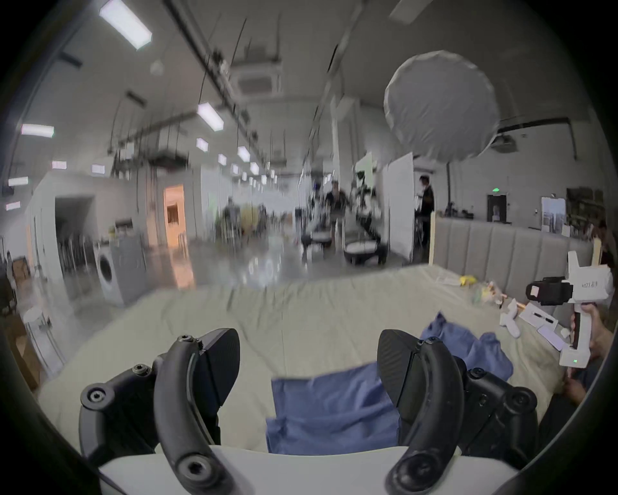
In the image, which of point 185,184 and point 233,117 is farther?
point 185,184

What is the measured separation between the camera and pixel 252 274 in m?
2.80

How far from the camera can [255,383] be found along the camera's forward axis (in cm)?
37.6

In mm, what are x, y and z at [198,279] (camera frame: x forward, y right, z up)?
(2576, -1779, -506)

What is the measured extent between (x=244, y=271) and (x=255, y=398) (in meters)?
2.82

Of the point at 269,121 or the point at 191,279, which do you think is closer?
the point at 191,279

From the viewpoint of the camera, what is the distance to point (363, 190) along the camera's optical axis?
2648mm

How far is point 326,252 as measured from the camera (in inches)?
158.39

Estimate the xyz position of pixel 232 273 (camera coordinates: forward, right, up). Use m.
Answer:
(2.894, -1.289, -0.427)

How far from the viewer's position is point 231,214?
5.66 metres

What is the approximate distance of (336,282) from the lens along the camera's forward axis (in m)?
1.05

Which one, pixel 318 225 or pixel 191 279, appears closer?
pixel 191 279

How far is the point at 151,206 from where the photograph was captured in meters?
5.21

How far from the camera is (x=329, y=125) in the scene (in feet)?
20.56

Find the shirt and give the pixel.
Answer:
(333, 411)

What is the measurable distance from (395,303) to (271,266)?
269.8cm

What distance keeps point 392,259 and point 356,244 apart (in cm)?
73.6

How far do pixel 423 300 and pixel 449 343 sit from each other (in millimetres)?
333
